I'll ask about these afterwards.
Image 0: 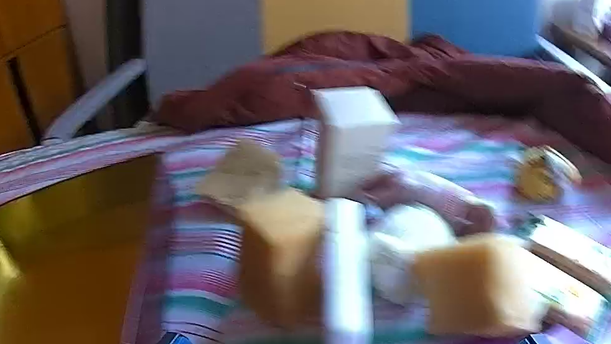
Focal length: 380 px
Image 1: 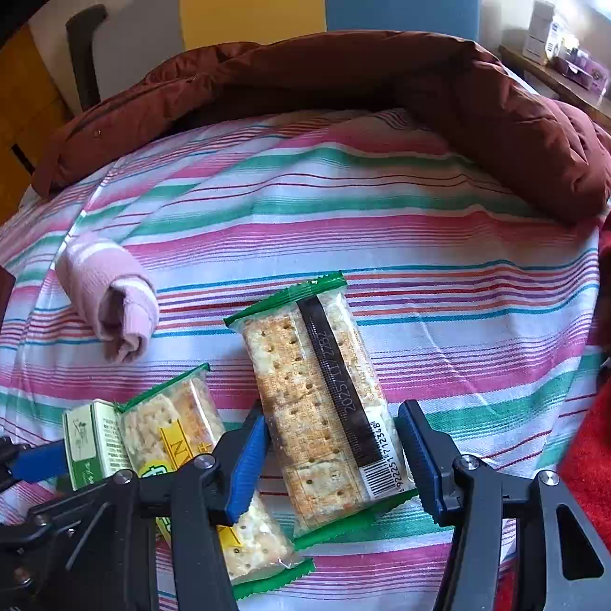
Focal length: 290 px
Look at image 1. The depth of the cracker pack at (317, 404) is 10.4 cm.
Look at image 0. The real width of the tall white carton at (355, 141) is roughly 5.7 cm.
